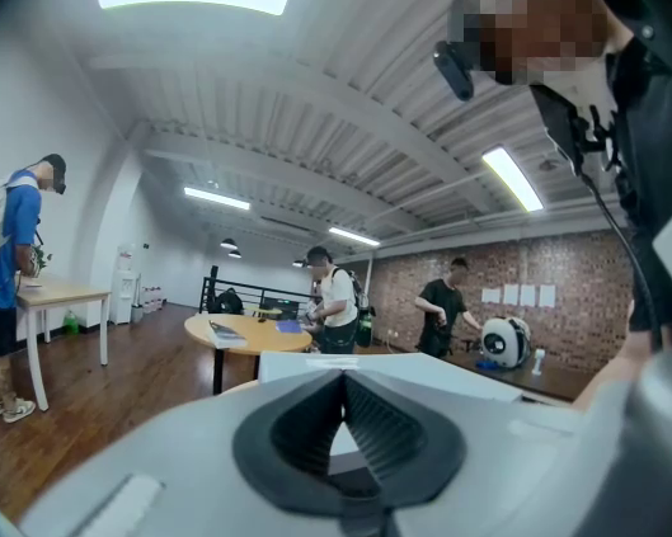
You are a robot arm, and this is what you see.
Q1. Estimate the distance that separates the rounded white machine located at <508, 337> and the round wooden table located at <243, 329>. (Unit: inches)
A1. Straight line: 77.3 inches.

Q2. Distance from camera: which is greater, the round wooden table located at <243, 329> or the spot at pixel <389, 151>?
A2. The spot at pixel <389, 151> is deeper.

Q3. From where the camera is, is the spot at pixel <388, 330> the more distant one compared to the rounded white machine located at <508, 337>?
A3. Yep

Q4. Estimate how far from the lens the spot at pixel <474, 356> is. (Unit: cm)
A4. 138.7 centimetres.

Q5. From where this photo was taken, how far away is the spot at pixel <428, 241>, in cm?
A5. It's roughly 401.5 centimetres from the lens.

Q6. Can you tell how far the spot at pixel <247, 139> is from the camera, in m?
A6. About 2.227 metres from the camera.

